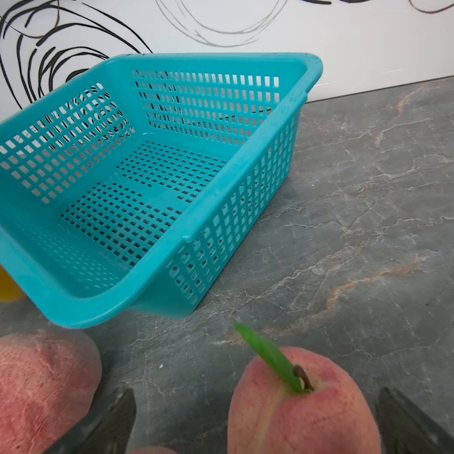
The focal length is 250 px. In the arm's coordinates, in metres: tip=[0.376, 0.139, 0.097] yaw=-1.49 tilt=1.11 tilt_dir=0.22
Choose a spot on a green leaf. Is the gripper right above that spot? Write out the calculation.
Green leaf: pixel (269, 354)
Where the gripper would land: (275, 382)
Gap right in the image: about 0.000 m
Gap up in the image: about 0.010 m
Image right, in the arm's axes = (cos(yaw), sin(yaw)) = (cos(-1.49), sin(-1.49)) = (0.081, -0.997)
Image up, in the arm's axes = (-sin(yaw), cos(yaw)) = (0.997, 0.081)
Move = gap right * image right + gap up * image up = 0.000 * (0.081, -0.997) + 0.010 * (0.997, 0.081) = (0.010, 0.001) m
Target = tip + move = (0.376, 0.139) + (0.010, 0.001) = (0.386, 0.140) m
Length of the move = sqrt(0.010^2 + 0.001^2) = 0.010 m
Lined up (within 0.02 m)? 0.010 < 0.02, so yes
